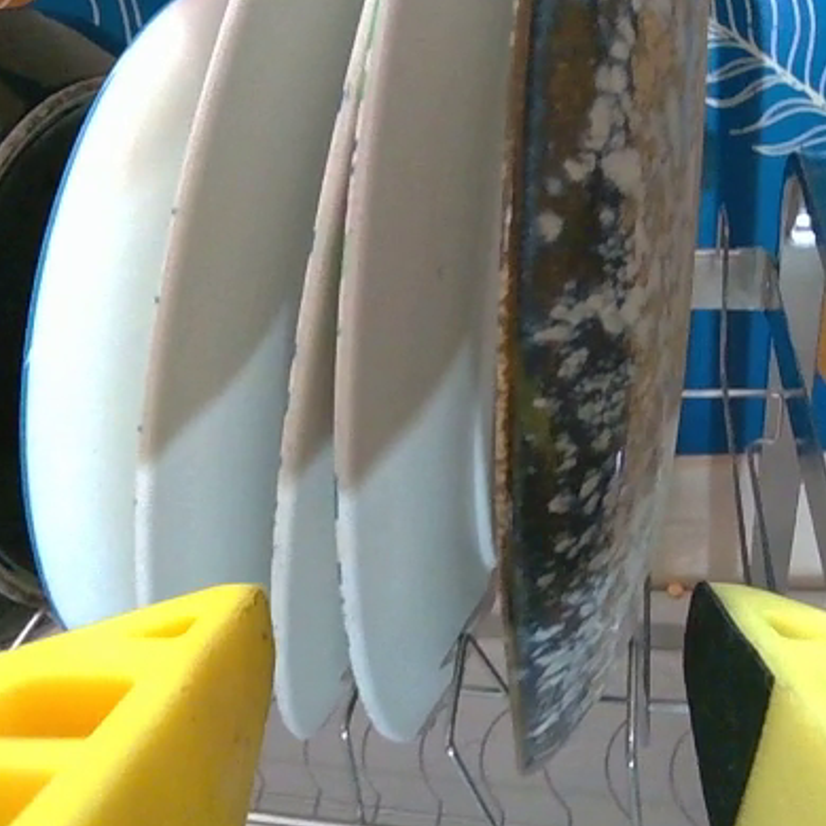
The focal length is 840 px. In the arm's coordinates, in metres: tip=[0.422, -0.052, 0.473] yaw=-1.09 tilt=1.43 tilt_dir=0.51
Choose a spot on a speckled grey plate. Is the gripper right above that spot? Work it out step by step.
Speckled grey plate: at (611, 244)
Going straight down, the gripper lands at: (494, 678)
Offset right in the picture ≈ 0.019 m
Offset up in the picture ≈ 0.022 m
Picture right, in the arm's axes = (cos(yaw), sin(yaw)) = (cos(-1.09), sin(-1.09)) = (0.462, -0.887)
Picture up, in the arm's axes = (-sin(yaw), cos(yaw)) = (0.887, 0.462)
Move = offset right * picture right + offset up * picture up = 0.019 * (0.462, -0.887) + 0.022 * (0.887, 0.462) = (0.028, -0.007) m
Target = tip + move = (0.422, -0.052) + (0.028, -0.007) = (0.450, -0.059) m
Length of the move = sqrt(0.028^2 + (-0.007)^2) = 0.029 m
Lined up (within 0.02 m)? 0.029 >= 0.02, so no
